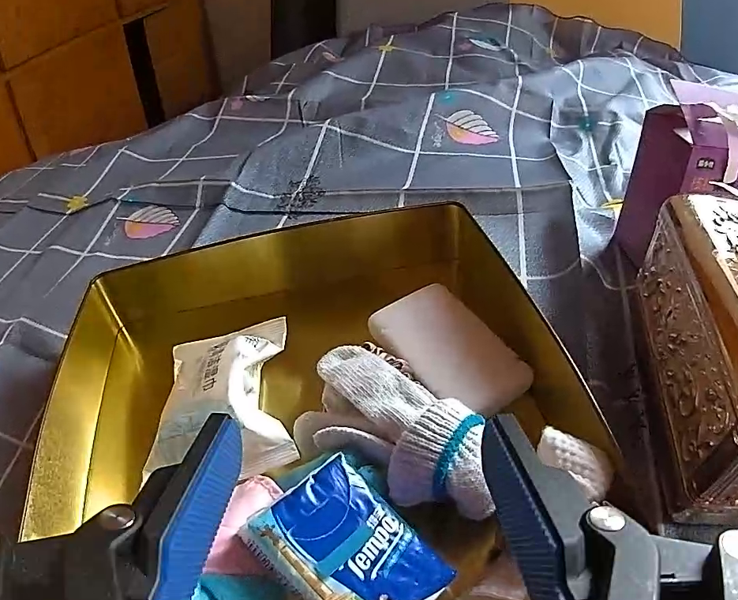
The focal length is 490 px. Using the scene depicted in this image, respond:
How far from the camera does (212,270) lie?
1.105 feet

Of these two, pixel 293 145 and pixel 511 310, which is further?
pixel 293 145

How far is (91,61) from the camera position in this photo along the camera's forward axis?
860mm

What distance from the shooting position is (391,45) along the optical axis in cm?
72.3

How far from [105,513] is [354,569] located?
119 mm

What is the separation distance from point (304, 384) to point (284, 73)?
68.9 centimetres

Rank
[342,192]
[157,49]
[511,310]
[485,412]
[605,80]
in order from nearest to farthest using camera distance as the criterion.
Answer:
1. [485,412]
2. [511,310]
3. [342,192]
4. [605,80]
5. [157,49]

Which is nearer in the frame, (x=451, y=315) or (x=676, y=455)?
(x=676, y=455)

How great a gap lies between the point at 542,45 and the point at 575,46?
0.075m

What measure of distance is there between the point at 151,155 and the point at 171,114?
67.5 centimetres

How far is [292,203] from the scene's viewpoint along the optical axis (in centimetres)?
45.5

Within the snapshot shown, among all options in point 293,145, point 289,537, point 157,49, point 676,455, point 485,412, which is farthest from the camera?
point 157,49

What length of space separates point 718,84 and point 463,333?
80.2cm

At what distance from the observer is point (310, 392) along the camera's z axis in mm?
291

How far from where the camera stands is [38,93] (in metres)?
0.741

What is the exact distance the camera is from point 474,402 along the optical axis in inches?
10.04

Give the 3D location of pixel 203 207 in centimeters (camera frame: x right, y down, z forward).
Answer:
(-16.8, -9.4, 46.6)

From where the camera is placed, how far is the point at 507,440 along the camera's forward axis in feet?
0.330

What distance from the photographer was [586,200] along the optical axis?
420mm

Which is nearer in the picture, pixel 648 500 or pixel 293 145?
pixel 648 500

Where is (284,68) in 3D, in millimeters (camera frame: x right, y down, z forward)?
(-154, -426, 813)

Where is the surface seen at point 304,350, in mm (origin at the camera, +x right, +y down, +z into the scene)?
(-42, 33, 316)

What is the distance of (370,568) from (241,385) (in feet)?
0.390
